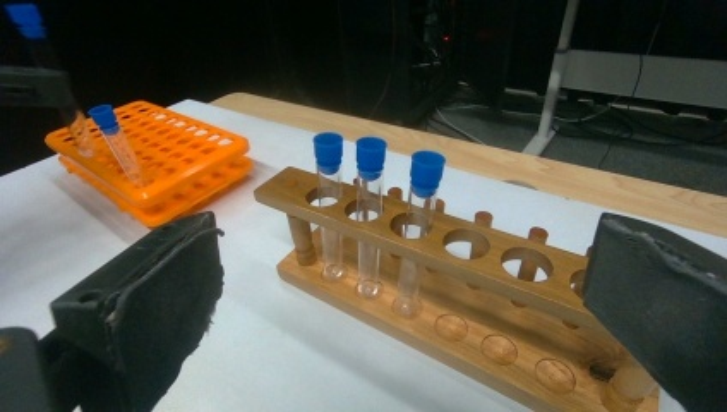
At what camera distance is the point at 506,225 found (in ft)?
1.051

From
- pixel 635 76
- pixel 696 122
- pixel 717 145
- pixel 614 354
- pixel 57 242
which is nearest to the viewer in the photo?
pixel 614 354

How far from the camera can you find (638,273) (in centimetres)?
7.0

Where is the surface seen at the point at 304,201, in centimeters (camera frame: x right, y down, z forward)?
(-3.5, -0.2, 22.5)

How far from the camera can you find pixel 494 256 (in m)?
0.177

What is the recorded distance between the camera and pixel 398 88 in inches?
64.05

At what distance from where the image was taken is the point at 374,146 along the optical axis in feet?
0.629

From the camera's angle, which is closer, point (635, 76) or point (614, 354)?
point (614, 354)

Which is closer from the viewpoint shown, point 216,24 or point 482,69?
point 216,24

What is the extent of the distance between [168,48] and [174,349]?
4.697ft

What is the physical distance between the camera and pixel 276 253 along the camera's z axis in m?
0.317

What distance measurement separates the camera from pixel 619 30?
1.544 m

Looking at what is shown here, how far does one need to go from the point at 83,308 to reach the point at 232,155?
0.337 m

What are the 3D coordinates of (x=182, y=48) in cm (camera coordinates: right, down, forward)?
(-62.4, -54.2, 128.4)

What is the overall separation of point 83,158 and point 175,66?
3.453ft

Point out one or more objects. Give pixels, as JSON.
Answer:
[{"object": "wooden test tube rack", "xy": [479, 258]}]

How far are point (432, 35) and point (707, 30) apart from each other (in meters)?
1.101

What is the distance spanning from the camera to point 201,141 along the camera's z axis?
392 millimetres
